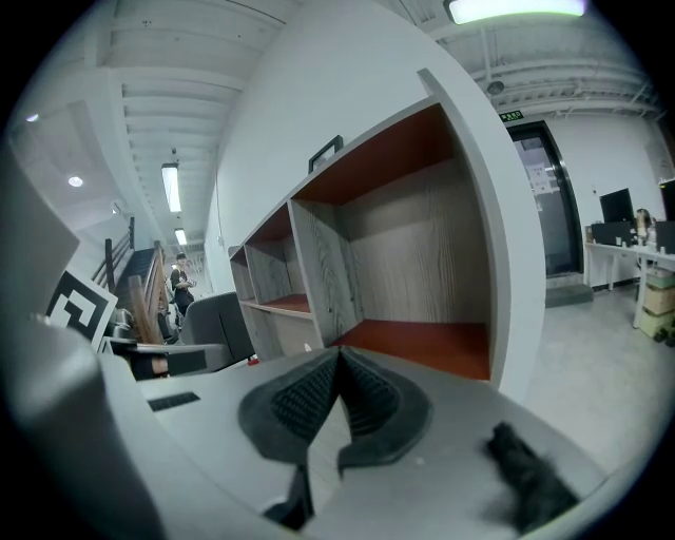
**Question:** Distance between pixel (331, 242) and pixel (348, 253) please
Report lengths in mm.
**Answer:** 51 mm or so.

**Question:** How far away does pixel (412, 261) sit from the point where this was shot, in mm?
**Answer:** The camera is 264 mm from pixel (412, 261).

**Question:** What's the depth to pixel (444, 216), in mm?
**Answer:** Maybe 214 mm.

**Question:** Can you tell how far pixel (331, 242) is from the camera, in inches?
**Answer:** The camera is 12.2 in from pixel (331, 242).

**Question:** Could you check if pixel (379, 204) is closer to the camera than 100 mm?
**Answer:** no

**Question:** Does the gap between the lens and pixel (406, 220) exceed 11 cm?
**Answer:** yes

